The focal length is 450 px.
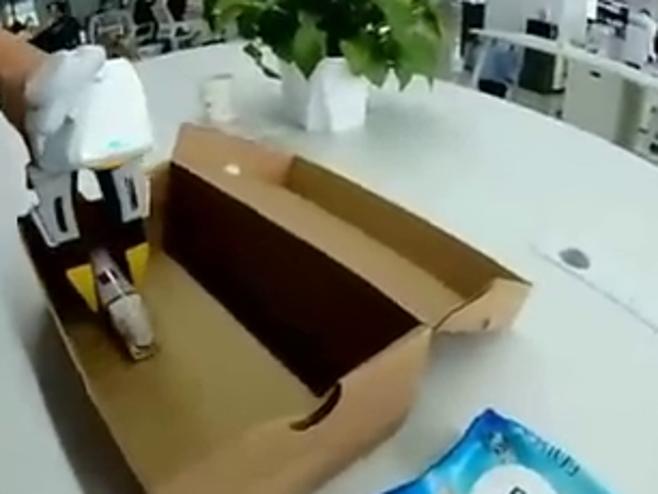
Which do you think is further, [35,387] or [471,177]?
[471,177]

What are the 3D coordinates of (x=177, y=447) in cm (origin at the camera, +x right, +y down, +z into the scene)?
(-8.9, 12.2, 24.5)

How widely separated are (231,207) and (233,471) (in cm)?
21.4

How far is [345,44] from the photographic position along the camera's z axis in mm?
591

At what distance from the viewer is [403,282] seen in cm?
36.5

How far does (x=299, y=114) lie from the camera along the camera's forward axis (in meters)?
0.742

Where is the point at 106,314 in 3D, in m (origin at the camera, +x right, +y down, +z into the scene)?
(-0.183, 0.054, 0.341)

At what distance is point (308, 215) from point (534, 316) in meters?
0.229

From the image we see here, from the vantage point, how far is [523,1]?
175.84 inches

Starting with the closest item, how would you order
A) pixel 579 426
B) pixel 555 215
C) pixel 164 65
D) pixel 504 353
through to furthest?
1. pixel 579 426
2. pixel 504 353
3. pixel 555 215
4. pixel 164 65

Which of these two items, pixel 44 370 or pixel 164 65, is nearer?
pixel 44 370

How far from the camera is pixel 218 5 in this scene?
2.034 feet

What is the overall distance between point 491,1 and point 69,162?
230.57 inches

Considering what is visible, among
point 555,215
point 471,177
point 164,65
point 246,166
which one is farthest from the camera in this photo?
point 164,65

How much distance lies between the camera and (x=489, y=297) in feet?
0.837

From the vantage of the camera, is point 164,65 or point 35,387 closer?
point 35,387

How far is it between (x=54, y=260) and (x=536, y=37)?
4180mm

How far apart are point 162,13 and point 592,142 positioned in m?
5.690

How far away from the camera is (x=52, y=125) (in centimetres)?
21.5

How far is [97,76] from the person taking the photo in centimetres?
22.6

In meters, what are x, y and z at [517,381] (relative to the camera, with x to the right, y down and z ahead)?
(0.143, 0.094, 0.307)

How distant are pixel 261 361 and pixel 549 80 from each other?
4876 mm

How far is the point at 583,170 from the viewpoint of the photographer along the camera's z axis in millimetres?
685
